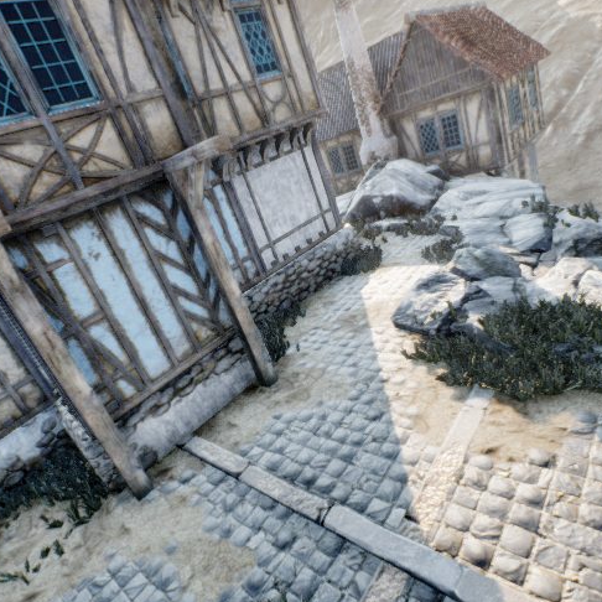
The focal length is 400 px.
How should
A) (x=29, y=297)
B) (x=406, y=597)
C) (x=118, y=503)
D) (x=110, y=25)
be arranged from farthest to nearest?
(x=118, y=503) > (x=110, y=25) > (x=29, y=297) > (x=406, y=597)

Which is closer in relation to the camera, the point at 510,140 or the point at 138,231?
the point at 138,231

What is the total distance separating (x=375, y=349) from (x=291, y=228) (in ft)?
13.9

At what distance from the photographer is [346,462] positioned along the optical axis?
505 centimetres

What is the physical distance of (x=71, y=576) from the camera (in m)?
4.82

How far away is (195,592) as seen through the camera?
416 centimetres

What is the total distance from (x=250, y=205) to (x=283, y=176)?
1258 millimetres

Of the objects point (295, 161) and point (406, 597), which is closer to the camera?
point (406, 597)

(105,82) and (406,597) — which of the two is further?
(105,82)

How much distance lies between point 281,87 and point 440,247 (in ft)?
17.4

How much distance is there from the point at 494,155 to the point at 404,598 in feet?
50.3

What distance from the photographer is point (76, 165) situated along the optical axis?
4997 millimetres

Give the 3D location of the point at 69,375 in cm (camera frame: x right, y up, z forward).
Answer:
(-290, -93, 485)

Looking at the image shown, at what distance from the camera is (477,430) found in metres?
4.86

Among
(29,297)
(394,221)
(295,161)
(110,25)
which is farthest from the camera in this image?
(394,221)

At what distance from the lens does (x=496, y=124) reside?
1449cm

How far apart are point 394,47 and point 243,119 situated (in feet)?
42.2

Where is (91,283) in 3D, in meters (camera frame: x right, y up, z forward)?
(-2.94, 0.26, 5.39)

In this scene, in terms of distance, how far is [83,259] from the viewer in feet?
17.5

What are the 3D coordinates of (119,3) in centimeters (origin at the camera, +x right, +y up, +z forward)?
(-252, 413, 522)

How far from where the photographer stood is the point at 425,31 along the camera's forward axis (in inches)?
555

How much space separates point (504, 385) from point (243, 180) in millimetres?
6584

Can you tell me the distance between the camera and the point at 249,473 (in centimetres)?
532
